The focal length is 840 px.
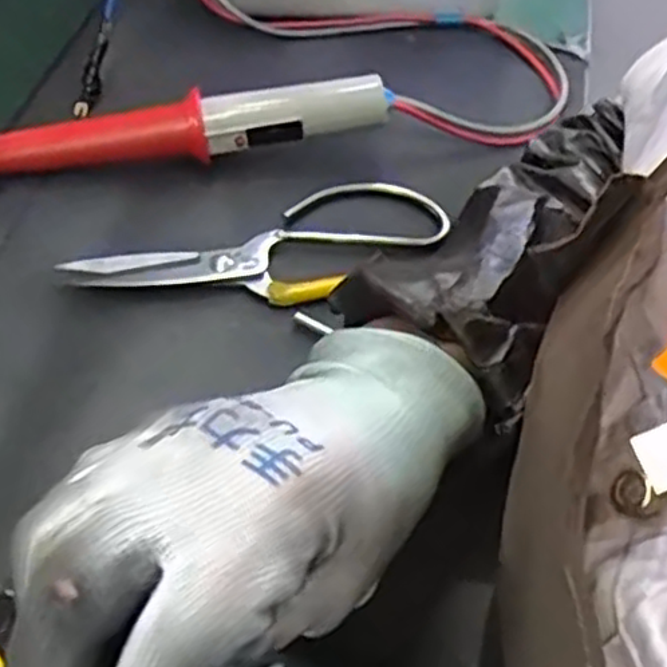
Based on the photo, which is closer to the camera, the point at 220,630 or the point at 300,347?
the point at 220,630

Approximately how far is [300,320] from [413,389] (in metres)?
0.156

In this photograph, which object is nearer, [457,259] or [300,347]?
[457,259]

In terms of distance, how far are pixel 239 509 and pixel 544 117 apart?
0.393 metres

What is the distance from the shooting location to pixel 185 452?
0.691ft

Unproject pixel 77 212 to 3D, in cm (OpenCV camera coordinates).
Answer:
(-14.3, -6.7, 46.2)

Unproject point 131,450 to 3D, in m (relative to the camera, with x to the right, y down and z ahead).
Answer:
(-0.054, 0.031, 0.224)

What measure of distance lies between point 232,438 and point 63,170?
314 millimetres

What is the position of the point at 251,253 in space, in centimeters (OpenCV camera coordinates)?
(-4.3, -4.2, 44.0)

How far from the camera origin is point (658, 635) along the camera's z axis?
0.510ft

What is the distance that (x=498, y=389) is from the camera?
28.3cm

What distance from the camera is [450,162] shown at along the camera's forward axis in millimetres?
508

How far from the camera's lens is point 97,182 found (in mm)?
472

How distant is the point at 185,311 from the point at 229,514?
22.8 cm

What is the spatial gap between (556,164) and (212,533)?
23.5cm

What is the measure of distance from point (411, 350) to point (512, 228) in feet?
0.223

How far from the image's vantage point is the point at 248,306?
1.384 ft

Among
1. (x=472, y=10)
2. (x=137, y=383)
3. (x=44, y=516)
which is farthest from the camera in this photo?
(x=472, y=10)

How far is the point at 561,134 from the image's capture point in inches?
14.64

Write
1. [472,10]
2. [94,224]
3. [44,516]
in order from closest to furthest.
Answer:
[44,516], [94,224], [472,10]

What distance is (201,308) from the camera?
16.54 inches

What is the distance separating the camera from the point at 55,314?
41.1cm

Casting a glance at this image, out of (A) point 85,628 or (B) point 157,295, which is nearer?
(A) point 85,628
